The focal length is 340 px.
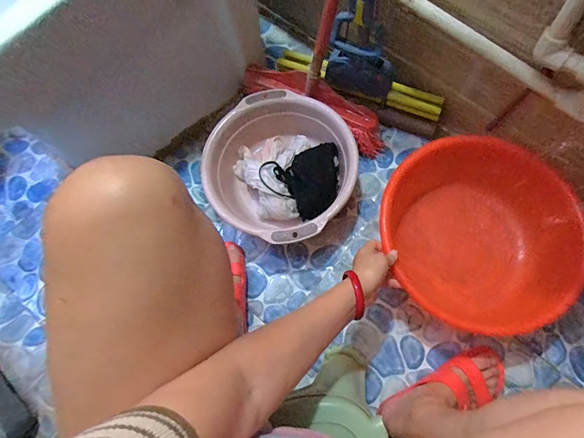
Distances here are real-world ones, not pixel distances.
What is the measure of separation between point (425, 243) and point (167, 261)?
1.872ft

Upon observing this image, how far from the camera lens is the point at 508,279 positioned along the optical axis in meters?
0.638

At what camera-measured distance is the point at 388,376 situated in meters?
0.629

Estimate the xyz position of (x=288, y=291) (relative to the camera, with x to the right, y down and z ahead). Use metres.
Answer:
(-0.005, 0.150, 0.701)

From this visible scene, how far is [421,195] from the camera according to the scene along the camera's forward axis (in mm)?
733

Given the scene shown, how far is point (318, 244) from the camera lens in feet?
2.393

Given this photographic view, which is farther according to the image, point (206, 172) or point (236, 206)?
point (236, 206)

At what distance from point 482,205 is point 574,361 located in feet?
1.133

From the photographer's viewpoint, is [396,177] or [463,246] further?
[463,246]

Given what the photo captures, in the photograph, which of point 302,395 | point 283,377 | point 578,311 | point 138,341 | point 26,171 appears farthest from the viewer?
point 26,171

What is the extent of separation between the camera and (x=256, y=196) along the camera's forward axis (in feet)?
2.395

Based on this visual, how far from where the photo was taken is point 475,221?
27.71 inches

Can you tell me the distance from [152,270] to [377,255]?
1.096 ft

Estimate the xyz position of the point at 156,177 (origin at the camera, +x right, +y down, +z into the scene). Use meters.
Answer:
(-0.111, -0.035, 0.293)

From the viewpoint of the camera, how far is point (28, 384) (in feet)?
2.331

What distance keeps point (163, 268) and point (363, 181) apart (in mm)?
546

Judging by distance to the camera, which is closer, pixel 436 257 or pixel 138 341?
pixel 138 341

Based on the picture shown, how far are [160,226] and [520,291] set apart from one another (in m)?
0.659

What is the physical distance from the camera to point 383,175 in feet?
2.466

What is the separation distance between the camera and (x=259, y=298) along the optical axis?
2.305 ft

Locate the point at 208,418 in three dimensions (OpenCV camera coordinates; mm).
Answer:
(-68, 167, 290)

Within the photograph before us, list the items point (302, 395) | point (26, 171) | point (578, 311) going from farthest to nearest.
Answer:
1. point (26, 171)
2. point (578, 311)
3. point (302, 395)

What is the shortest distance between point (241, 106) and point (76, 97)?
0.426 metres
